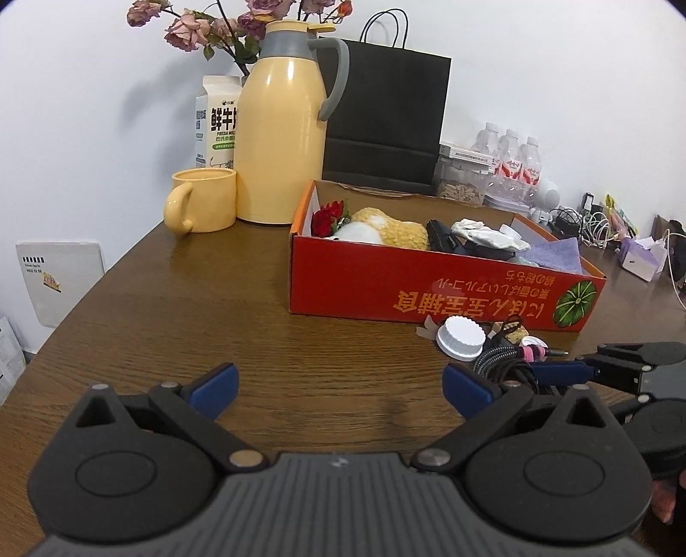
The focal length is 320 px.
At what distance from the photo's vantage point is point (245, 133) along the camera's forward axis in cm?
40.3

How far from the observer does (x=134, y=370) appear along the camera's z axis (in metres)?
0.186

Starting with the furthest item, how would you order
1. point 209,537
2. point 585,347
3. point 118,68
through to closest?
point 118,68 → point 585,347 → point 209,537

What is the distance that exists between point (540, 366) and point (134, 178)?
847 mm

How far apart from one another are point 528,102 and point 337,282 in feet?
2.461

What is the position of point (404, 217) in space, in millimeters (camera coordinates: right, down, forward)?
(92, -100, 459)

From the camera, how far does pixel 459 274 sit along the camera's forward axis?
0.249 m

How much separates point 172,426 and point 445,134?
2.478ft

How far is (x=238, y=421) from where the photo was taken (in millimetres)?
170

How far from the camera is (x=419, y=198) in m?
0.445

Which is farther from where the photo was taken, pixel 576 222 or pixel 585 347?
pixel 576 222

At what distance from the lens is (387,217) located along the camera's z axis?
35.8cm

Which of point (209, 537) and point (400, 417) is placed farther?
point (400, 417)

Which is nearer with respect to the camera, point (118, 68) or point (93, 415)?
point (93, 415)

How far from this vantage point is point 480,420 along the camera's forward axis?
2.91 inches

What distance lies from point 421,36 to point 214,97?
1.533 feet

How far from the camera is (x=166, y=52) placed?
498mm

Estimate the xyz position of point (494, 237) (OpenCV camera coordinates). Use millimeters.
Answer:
(156, -50, 299)

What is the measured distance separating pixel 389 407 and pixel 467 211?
36.1 cm

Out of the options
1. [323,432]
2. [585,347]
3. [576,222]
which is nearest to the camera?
[323,432]

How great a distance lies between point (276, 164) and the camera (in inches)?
16.41

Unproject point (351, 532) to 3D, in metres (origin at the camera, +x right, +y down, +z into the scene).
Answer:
(0.002, 0.040, 0.041)

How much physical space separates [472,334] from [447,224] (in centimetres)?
26.4
